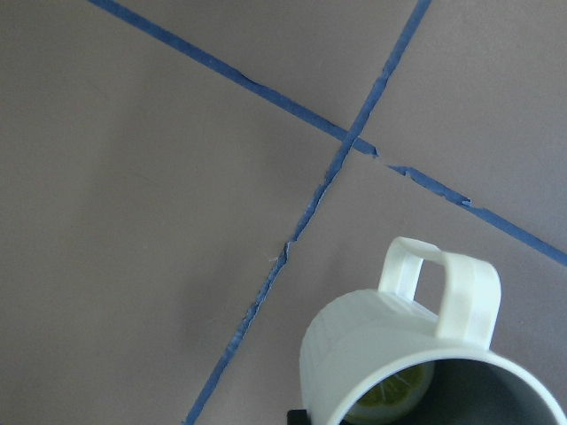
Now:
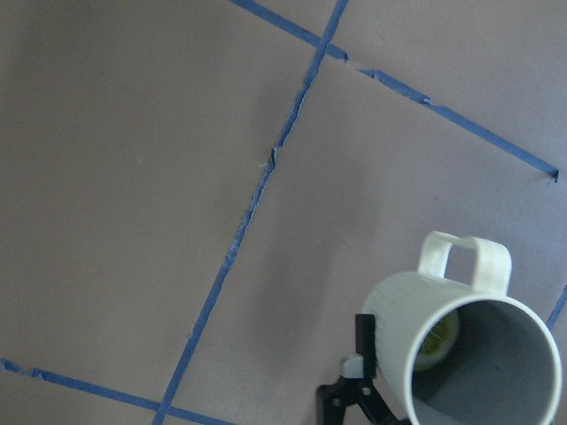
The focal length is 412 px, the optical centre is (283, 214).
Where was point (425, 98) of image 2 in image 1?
[464, 200]
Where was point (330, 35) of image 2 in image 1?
[358, 129]
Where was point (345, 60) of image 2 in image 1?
[374, 156]
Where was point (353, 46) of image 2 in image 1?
[383, 141]
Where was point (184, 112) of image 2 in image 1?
[196, 200]
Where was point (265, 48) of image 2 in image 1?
[286, 139]
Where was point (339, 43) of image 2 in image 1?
[368, 138]
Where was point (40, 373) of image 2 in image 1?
out of view
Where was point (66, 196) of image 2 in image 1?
[72, 274]
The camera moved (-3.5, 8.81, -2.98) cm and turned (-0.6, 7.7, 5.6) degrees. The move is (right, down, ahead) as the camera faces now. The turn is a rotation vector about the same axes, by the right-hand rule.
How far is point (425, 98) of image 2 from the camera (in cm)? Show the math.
Same point in image 1: (464, 200)
Lens distortion: small
Without the rotation = (464, 200) rotated by (0.6, -7.7, -5.6) degrees = (399, 182)
Disparity in y = 182 - 98 = 84 px
Pixels from centre = 182 - 214 = -32 px
Depth = (focal length * move down - pixels from centre * move ahead) / disparity = (412 * 8.81 - (-32) * (-2.98)) / 84 = (3629.72 - 95.36) / 84 = 3534.36 / 84 = 42.1 cm
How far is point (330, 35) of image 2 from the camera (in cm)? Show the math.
Same point in image 1: (358, 129)
Lens distortion: small
Without the rotation = (358, 129) rotated by (0.6, -7.7, -5.6) degrees = (293, 122)
Disparity in y = 122 - 35 = 87 px
Pixels from centre = 122 - 214 = -92 px
Depth = (focal length * move down - pixels from centre * move ahead) / disparity = (412 * 8.81 - (-92) * (-2.98)) / 87 = (3629.72 - 274.16) / 87 = 3355.56 / 87 = 38.6 cm
